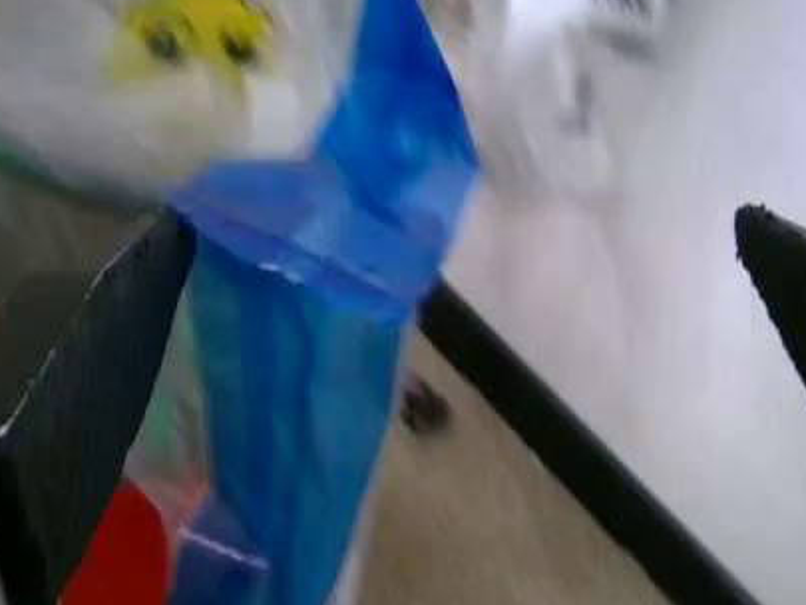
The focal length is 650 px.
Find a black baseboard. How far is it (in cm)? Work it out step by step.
Location: (570, 450)
Edge pixels: (575, 496), (613, 458)
Size in the image = √((613 − 575)² + (496 − 458)²) = 54 px
Actual size ≈ 4.3 cm
Depth = focal length × actual size / size in the image = 650 × 4.3 / 54 = 51.8 cm
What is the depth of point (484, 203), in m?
0.59
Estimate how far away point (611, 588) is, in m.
0.52
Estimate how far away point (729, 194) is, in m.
0.46
